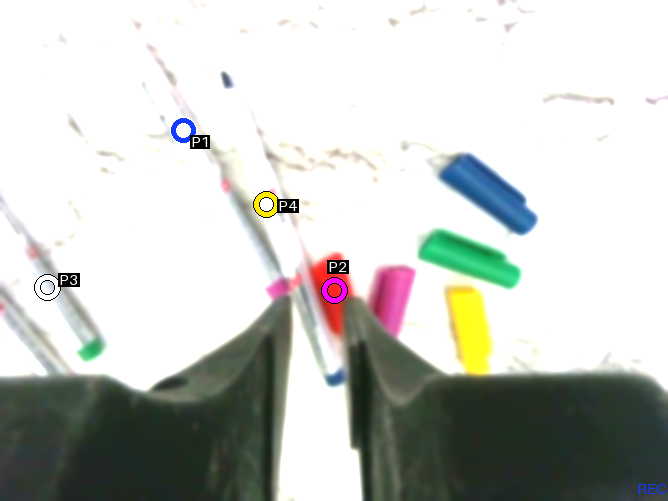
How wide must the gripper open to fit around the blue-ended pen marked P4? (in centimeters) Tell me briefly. Side to side, the width of the blue-ended pen marked P4 is about 1.0 cm.
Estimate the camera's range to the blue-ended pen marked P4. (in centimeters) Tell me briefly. The blue-ended pen marked P4 sits 15.7 cm from the camera.
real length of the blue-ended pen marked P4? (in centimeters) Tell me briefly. Physically, the blue-ended pen marked P4 is about 13.6 cm in length.
